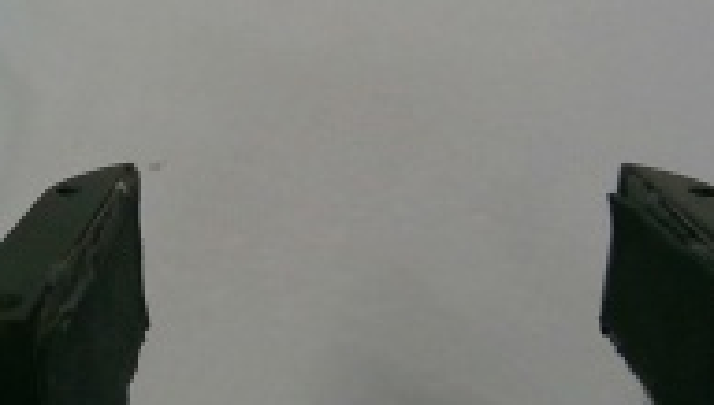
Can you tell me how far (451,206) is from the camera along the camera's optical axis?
161 mm

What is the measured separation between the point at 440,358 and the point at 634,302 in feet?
0.179

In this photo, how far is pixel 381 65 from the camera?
0.180 m

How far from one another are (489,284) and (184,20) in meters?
0.092

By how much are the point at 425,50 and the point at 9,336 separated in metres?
0.135

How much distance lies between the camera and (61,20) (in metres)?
0.183

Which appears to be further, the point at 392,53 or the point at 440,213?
the point at 392,53

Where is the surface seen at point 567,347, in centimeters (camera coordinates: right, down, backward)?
(3.7, 2.6, -14.7)

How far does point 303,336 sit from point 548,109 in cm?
7.4

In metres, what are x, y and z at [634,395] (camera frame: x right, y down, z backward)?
(0.047, 0.033, -0.143)

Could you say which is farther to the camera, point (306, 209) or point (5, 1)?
point (5, 1)

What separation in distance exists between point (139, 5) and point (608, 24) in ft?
0.360

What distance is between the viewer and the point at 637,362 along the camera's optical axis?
94 millimetres

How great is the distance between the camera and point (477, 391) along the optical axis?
0.141 m

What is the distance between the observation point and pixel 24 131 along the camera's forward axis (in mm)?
166

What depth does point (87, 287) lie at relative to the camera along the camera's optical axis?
7.4 centimetres

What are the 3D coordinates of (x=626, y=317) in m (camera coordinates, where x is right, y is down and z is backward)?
(0.031, 0.013, -0.096)

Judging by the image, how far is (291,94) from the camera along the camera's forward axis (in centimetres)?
17.4

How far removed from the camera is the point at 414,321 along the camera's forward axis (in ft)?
0.484

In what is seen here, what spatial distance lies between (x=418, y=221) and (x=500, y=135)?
0.092 ft

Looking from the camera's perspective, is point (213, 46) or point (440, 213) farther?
point (213, 46)
